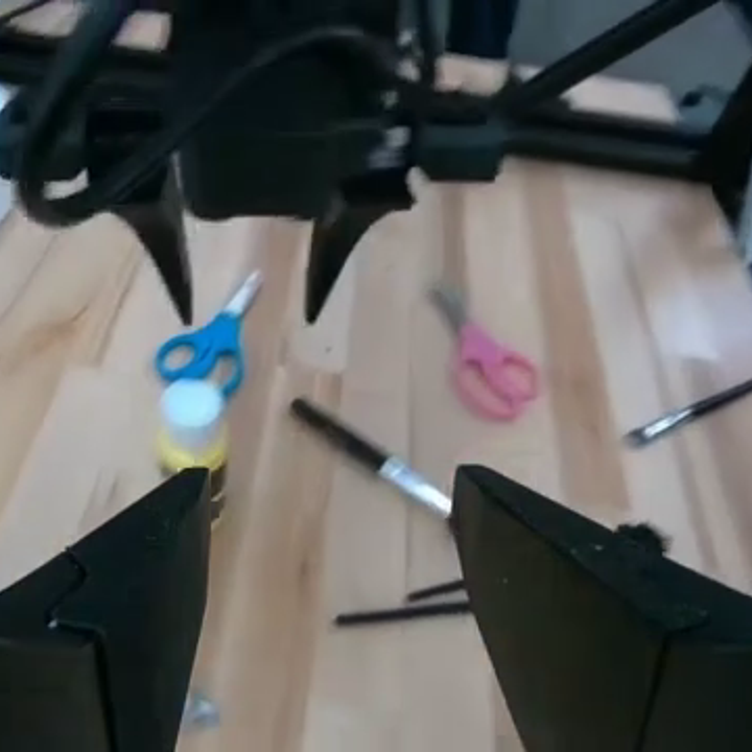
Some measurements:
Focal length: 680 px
Should the operator aim the camera further right or left to frame the scissors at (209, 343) in the middle?
left
As a diptych made by cutting this image in two, which panel shows the scissors, right or left?
left
